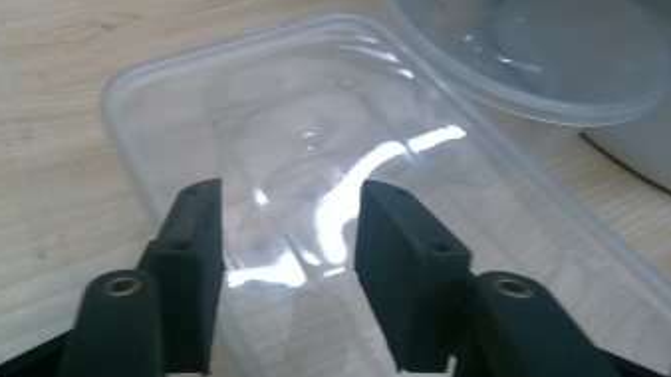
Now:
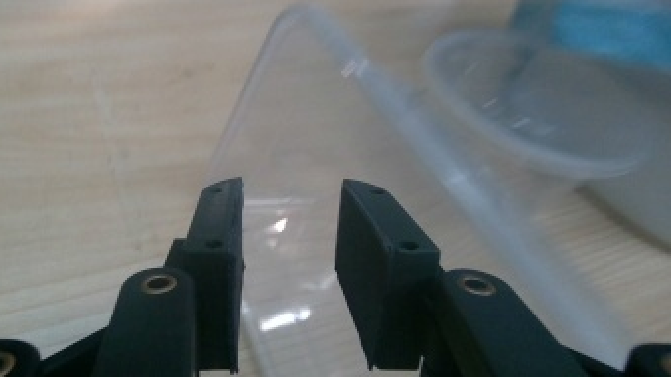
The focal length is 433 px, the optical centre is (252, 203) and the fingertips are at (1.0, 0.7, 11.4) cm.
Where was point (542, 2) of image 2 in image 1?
out of view
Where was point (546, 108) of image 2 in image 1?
[540, 38]
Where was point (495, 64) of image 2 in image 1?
out of view
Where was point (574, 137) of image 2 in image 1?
[572, 72]
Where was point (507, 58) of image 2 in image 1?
out of view
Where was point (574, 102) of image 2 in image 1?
[573, 28]
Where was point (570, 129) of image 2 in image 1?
[569, 64]
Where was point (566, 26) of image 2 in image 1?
out of view
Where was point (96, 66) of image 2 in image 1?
out of view
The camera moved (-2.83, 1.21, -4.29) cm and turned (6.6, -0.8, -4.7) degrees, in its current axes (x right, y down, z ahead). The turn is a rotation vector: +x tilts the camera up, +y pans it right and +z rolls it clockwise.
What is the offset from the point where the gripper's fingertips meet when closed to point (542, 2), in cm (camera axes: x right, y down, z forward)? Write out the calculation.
Same point in image 1: out of view, so can't triangulate
Depth ≈ 25.5 cm
Right of the camera ≈ 17.3 cm
Down from the camera ≈ -12.0 cm
Offset = (right, down, depth) - fingertips = (17.3, -12.0, 25.5) - (1.0, 0.7, 11.4) = (16.3, -12.7, 14.1) cm
Between the fingers? no
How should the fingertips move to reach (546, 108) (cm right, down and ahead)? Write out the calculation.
Same point in image 1: (540, 38)
Lens distortion: small
With the camera's turn undone = (540, 38) rotated by (-6.6, 0.8, 4.7) degrees = (549, 115)
Shift in y = 115 - 108 = 7 px, too small to triangulate
Depth ≈ 29.0 cm
Right of the camera ≈ 20.0 cm
Down from the camera ≈ -6.5 cm
Offset = (right, down, depth) - fingertips = (20.0, -6.5, 29.0) - (1.0, 0.7, 11.4) = (19.0, -7.2, 17.6) cm
Between the fingers? no
